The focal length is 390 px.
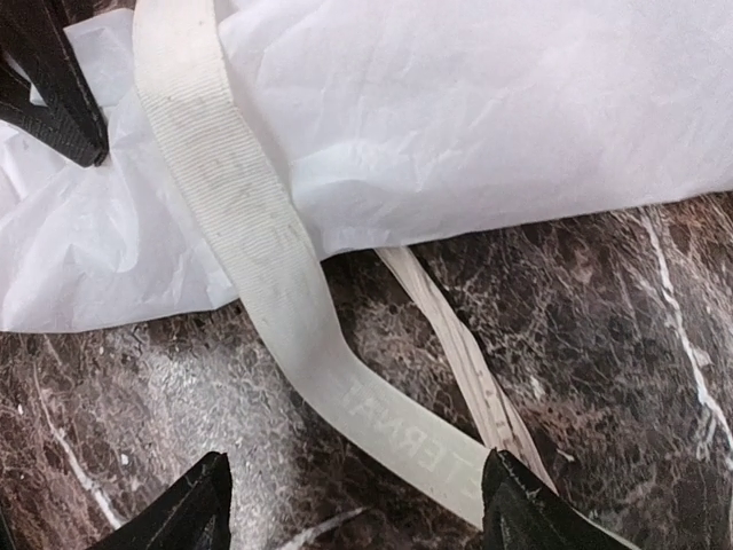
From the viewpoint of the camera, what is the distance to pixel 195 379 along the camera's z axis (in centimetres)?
13.9

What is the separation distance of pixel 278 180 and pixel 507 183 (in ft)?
0.185

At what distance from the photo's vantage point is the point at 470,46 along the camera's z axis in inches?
2.81

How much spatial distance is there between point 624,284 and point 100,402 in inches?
9.01

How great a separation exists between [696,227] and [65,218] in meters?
0.266

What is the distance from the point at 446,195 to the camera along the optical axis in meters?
0.095

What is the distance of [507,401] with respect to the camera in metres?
0.127

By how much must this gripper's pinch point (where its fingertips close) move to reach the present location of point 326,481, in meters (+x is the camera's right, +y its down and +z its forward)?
(-0.011, 0.020, 0.031)

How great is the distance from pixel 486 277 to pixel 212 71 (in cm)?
11.8

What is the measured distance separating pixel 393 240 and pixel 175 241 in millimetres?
62

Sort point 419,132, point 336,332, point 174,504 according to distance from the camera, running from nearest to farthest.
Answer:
1. point 174,504
2. point 419,132
3. point 336,332

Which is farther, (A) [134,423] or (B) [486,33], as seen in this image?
(A) [134,423]

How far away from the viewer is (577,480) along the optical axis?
11.8cm

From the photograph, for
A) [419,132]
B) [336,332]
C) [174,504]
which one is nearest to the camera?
[174,504]

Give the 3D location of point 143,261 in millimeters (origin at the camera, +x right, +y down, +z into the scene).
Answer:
(-59, -4, 98)

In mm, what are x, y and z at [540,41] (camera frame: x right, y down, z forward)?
(41, -52, 70)

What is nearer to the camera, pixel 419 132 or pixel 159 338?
pixel 419 132

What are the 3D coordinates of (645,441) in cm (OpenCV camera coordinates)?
(11.7, 6.7, 11.9)

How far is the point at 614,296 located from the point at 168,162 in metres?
0.166

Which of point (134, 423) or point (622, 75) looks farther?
point (134, 423)

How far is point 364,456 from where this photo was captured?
12.7 cm

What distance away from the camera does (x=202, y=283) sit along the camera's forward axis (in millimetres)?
109

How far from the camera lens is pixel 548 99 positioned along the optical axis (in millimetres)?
77

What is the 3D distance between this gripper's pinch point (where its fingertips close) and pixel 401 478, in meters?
0.036

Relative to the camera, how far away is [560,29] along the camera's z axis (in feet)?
0.221

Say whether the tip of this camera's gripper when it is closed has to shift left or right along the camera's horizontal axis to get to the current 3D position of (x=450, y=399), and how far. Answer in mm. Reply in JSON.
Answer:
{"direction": "right", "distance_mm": 33}

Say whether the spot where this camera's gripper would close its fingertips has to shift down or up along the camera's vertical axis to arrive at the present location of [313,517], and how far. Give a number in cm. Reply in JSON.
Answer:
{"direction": "down", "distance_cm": 3.3}
